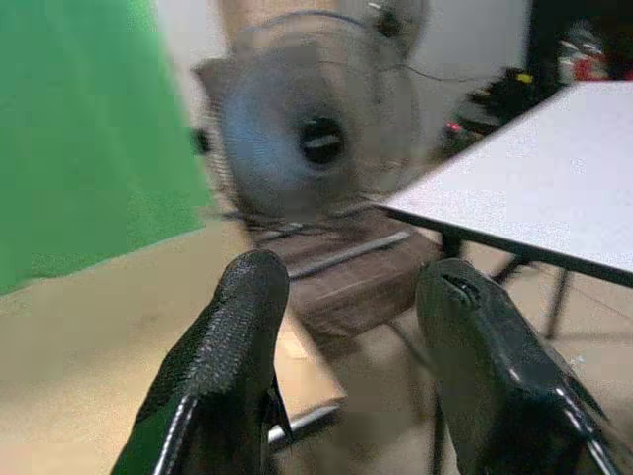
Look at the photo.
i need the depth for pixel (x=154, y=336)
In cm, please. Round it.
Answer:
36
does pixel (x=388, y=241) exceed 200 cm in distance from the camera
Answer:
No.
Kindly provide the distance between pixel (x=17, y=417) and pixel (x=256, y=273). In cm, please. Round it.
Answer:
34
Please tell me the depth of pixel (x=303, y=154) as seen from the camera. In cm, please. Round it.
Answer:
85
Between pixel (x=256, y=273) and pixel (x=17, y=417), which is at greater depth?
Answer:
pixel (x=17, y=417)
